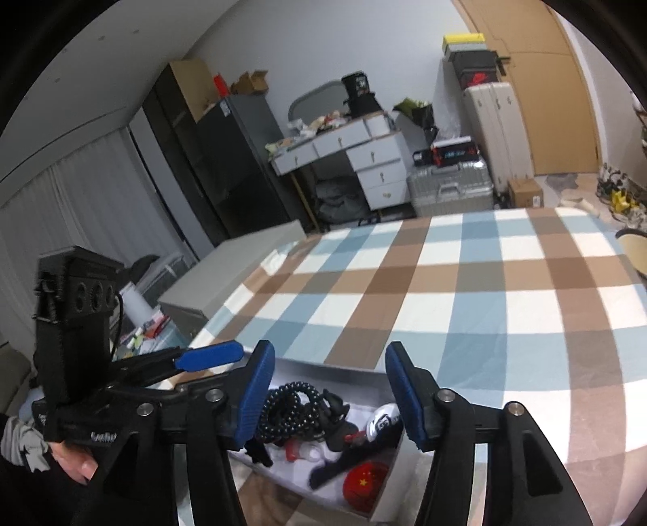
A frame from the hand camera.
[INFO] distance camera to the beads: 17.5 cm
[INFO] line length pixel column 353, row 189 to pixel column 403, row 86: 95.4 cm
